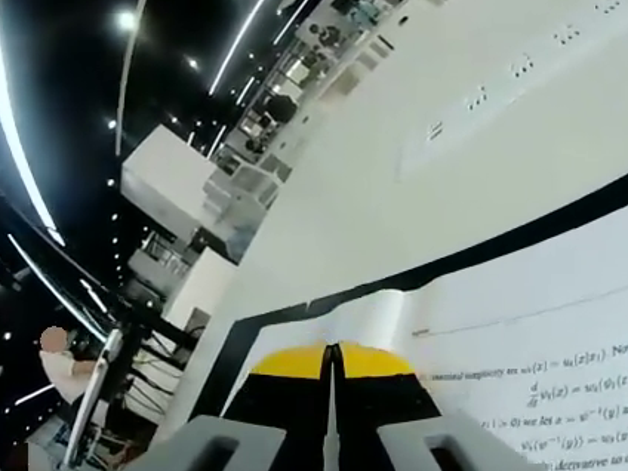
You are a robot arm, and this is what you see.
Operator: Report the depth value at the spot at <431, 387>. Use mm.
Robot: 88
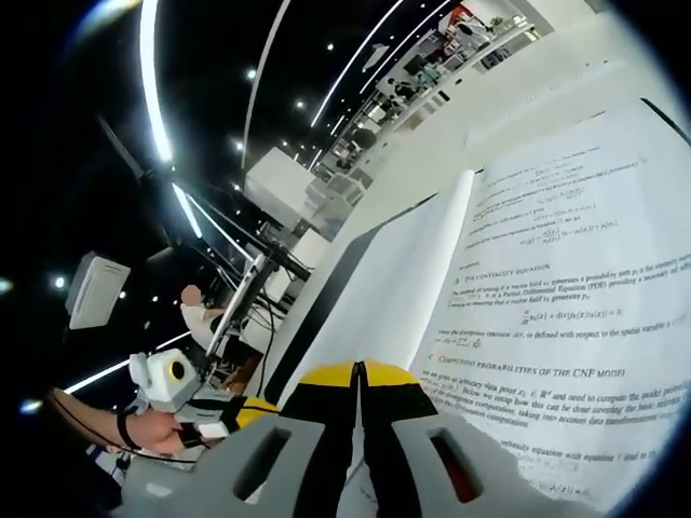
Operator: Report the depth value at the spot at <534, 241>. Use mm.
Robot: 91
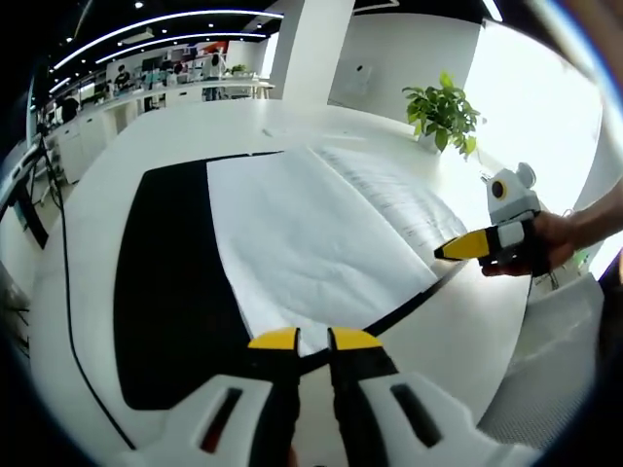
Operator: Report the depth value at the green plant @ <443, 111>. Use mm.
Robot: 597
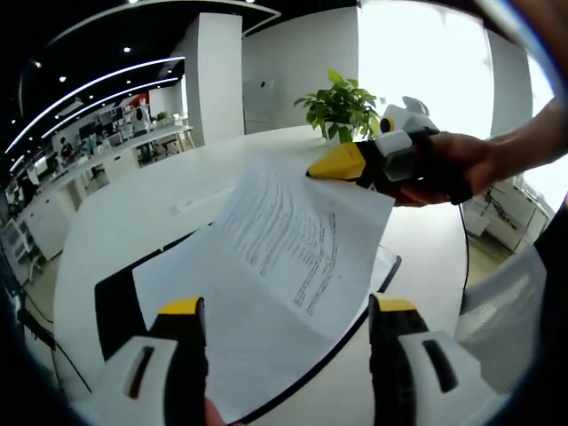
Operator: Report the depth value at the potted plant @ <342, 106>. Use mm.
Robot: 663
